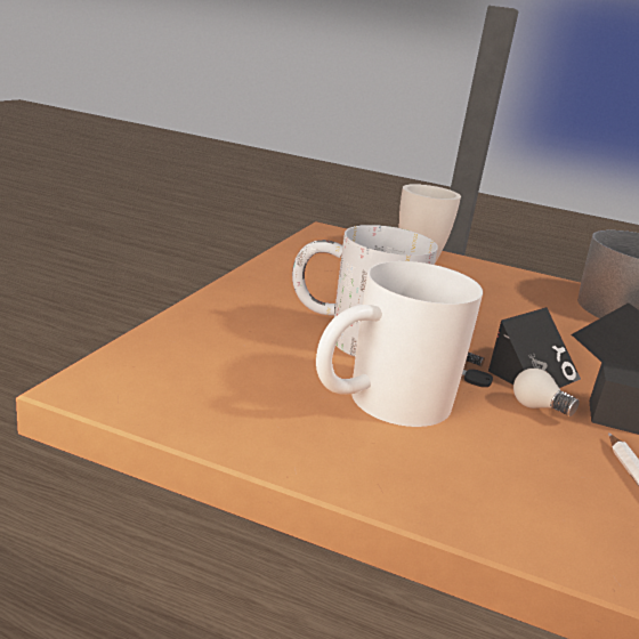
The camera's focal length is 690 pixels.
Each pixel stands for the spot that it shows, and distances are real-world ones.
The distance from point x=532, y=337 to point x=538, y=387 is 2.7 inches.
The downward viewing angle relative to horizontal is 24 deg.
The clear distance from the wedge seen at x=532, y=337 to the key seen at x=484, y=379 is 0.3 inches.
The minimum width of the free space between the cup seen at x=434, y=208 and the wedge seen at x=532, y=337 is 8.1 inches.
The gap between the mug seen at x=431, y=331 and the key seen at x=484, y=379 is 1.0 inches.
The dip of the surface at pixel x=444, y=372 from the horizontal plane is 88 deg.
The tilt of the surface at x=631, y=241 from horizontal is 88 deg.
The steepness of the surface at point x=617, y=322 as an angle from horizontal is 36 deg.
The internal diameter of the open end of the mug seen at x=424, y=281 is 2.9 inches.
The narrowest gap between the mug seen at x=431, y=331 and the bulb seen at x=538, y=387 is 1.8 inches.
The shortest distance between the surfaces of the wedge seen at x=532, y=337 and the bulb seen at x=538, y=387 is 0.2 inches.
